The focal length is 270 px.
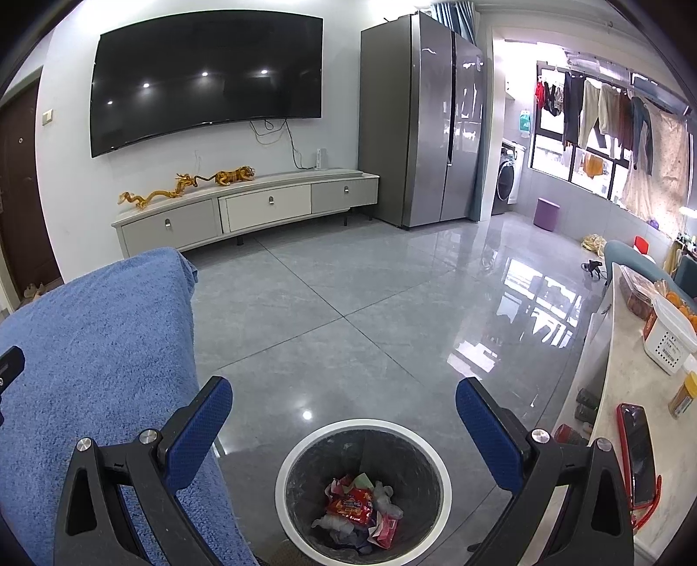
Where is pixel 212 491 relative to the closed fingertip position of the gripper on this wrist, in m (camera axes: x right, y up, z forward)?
(-0.101, -0.106, 0.019)

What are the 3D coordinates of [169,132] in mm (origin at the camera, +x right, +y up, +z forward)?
(-1043, 1022, 1095)

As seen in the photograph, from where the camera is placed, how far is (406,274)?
4.547 feet

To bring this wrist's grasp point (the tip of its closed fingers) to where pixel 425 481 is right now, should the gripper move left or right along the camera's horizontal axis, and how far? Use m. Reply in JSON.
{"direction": "right", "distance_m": 0.131}

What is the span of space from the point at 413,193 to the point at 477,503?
1819 millimetres

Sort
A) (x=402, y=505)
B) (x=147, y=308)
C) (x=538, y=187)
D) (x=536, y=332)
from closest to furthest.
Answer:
(x=147, y=308) < (x=402, y=505) < (x=536, y=332) < (x=538, y=187)

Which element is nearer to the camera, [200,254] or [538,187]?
[200,254]

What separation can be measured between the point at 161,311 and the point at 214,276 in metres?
1.134

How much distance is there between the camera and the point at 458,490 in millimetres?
495

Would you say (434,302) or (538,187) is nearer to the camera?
(434,302)

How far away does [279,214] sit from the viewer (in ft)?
5.316

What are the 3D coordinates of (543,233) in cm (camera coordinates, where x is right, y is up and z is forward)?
(238.9, 84.6, 247.2)

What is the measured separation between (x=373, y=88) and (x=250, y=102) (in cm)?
95.9

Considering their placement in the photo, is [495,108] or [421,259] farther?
[495,108]

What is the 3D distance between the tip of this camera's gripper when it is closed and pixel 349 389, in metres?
0.684

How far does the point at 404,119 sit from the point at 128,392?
2008mm

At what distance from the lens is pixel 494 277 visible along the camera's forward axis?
141.9 centimetres

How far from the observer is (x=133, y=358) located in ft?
0.723

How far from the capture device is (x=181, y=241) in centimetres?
131.0

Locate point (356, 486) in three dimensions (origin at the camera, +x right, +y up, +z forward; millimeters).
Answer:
(24, -365, 447)

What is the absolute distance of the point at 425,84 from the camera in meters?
1.303

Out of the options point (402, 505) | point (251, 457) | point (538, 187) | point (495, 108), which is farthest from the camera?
point (538, 187)

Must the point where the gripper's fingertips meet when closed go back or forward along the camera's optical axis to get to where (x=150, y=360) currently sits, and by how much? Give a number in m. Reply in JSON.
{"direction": "forward", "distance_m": 0.092}

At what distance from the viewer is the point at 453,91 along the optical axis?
1.448 meters

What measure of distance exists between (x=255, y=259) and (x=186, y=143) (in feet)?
3.000

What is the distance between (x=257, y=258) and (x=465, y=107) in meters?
2.014

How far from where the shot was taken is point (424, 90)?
1328 mm
